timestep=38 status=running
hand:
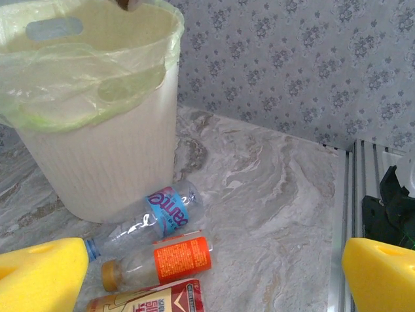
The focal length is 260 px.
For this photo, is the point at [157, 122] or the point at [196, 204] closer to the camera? The point at [157, 122].
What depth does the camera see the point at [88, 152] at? 32.5cm.
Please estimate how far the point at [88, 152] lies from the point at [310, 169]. 46.7cm.
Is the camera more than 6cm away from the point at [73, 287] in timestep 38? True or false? True.
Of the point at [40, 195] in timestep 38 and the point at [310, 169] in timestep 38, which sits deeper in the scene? The point at [310, 169] in timestep 38.
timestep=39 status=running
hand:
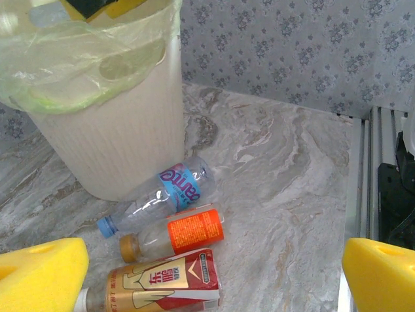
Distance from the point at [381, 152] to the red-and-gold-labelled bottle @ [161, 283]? 51.1cm.
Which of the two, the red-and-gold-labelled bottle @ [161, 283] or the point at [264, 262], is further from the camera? The point at [264, 262].
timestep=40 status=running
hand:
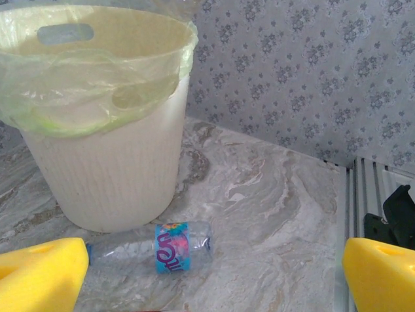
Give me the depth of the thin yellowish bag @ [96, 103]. 26.2cm.
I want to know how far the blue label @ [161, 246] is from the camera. 35.7cm.
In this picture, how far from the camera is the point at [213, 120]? 82.7cm.
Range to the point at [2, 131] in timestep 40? 54.7cm.
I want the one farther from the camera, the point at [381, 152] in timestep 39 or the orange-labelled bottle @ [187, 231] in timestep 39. The point at [381, 152] in timestep 39.
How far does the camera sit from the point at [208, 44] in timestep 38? 70.4cm.
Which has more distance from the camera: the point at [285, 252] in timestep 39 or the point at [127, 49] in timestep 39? The point at [285, 252] in timestep 39.
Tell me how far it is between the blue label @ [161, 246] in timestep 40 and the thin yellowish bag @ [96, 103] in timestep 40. 20.9cm.
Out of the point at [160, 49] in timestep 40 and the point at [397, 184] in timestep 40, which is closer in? The point at [160, 49] in timestep 40.
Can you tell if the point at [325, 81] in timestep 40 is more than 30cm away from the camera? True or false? True.
